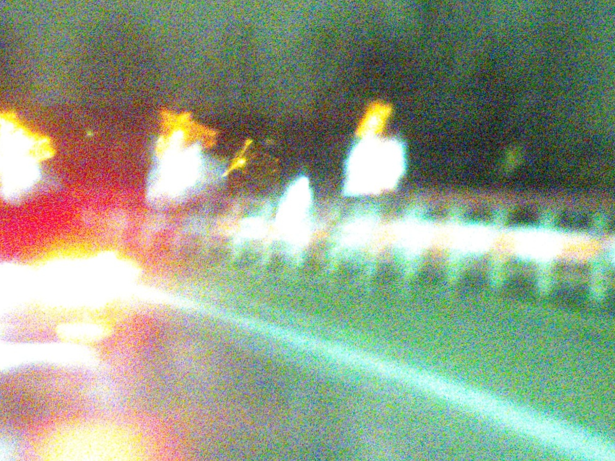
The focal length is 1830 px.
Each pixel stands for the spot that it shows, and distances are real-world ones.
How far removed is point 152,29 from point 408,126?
28.2ft

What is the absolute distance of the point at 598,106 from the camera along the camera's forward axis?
1787 cm

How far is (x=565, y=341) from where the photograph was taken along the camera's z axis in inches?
708

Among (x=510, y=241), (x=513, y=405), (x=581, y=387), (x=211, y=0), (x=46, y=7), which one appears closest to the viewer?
(x=513, y=405)

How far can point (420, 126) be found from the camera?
2535 cm

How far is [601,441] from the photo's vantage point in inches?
433

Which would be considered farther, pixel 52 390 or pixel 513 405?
pixel 513 405

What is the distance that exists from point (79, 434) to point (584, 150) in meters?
8.42

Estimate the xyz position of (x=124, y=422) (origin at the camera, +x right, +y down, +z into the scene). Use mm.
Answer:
(-1092, 1141, 10960)

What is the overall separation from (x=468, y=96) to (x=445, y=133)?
2.11 ft

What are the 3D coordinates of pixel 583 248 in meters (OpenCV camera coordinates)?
(2.83, 0.18, 18.82)

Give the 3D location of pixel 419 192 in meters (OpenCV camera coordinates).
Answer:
(1.55, -0.52, 25.37)

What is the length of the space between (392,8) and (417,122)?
1607 mm

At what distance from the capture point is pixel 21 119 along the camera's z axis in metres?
39.6

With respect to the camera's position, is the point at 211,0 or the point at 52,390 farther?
the point at 211,0

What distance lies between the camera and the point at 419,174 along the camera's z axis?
83.1ft

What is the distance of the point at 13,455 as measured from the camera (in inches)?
419

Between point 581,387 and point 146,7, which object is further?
point 146,7

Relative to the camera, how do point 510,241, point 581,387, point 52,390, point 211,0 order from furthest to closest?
point 211,0 > point 510,241 > point 581,387 > point 52,390

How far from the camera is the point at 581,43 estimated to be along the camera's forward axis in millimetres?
17846

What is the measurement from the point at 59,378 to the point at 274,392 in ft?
10.2

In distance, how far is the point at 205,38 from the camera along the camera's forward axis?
1282 inches

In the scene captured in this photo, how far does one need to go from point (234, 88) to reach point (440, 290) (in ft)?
28.9
